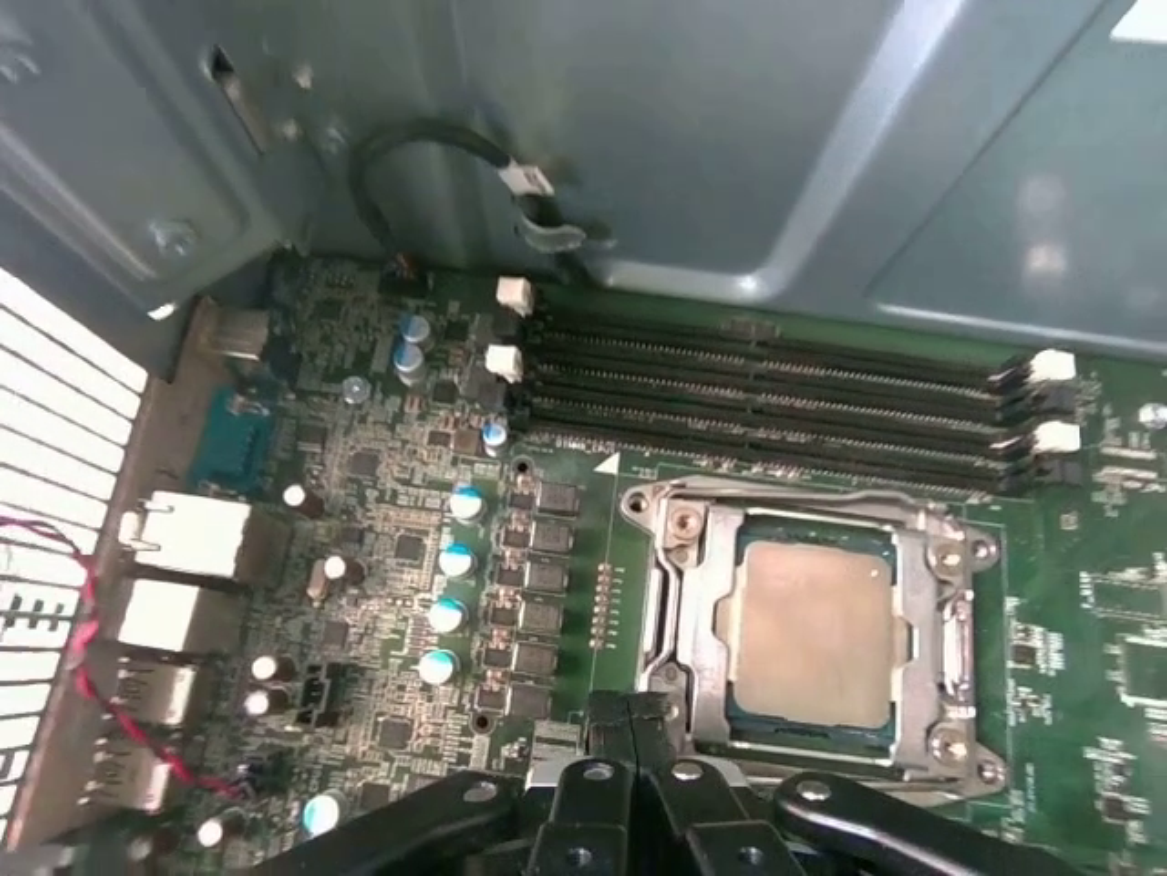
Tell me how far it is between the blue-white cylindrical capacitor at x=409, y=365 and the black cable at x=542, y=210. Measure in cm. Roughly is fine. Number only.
5
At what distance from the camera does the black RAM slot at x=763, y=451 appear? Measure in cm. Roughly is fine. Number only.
20
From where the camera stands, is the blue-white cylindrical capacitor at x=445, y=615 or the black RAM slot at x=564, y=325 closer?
blue-white cylindrical capacitor
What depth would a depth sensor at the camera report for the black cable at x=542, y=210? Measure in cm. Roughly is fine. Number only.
19
